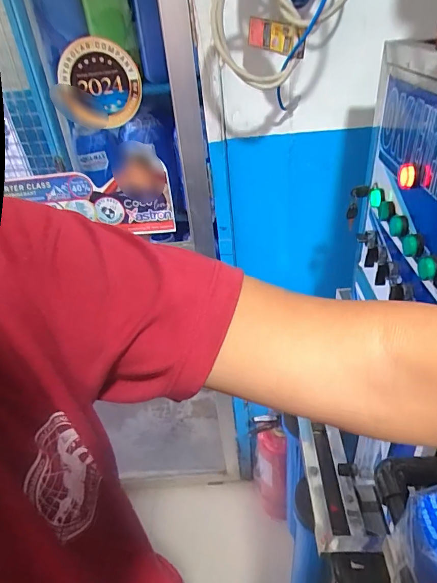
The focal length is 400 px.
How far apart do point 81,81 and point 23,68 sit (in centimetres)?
99.0

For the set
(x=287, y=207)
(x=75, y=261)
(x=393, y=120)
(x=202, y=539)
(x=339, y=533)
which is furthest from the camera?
(x=202, y=539)

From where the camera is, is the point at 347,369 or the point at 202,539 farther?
the point at 202,539

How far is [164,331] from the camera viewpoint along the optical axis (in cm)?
21.3

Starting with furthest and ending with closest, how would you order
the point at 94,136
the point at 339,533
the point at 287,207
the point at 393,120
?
the point at 94,136, the point at 287,207, the point at 339,533, the point at 393,120

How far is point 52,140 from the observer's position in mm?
1593

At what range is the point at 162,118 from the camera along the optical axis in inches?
61.22

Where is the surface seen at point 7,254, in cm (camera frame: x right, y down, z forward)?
(-11.4, -2.0, 21.5)

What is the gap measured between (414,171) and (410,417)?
1.266 ft

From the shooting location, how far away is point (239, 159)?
812mm

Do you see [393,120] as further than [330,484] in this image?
No

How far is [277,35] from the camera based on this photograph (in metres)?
0.603

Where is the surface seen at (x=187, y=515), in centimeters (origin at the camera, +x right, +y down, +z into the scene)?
(-11.4, 81.1, 143.7)

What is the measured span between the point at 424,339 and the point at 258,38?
612mm

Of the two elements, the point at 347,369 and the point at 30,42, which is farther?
the point at 30,42

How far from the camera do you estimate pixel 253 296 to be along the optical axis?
22.7cm

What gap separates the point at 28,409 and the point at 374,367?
0.643 ft

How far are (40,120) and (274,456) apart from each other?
1.503 metres

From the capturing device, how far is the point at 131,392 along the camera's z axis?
0.868 feet

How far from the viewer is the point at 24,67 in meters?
1.474

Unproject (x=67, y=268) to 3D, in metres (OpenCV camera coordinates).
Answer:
(-0.084, -0.013, 0.221)

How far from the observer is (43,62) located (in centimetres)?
145.4

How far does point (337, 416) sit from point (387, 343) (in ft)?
0.154
